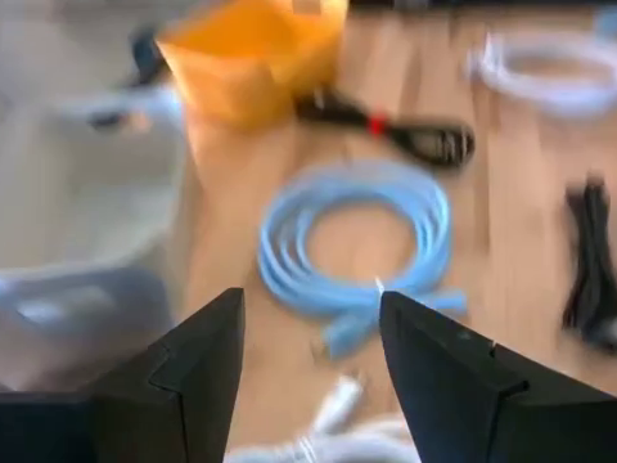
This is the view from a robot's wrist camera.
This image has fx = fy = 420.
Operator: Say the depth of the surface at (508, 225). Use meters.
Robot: 0.336
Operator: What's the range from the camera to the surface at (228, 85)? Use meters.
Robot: 0.401
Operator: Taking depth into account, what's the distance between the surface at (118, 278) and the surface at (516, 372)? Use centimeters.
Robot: 23.1
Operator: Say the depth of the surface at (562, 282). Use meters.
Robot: 0.300
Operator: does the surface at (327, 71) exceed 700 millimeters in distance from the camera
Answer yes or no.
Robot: No
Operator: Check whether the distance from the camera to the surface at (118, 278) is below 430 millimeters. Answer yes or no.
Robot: Yes
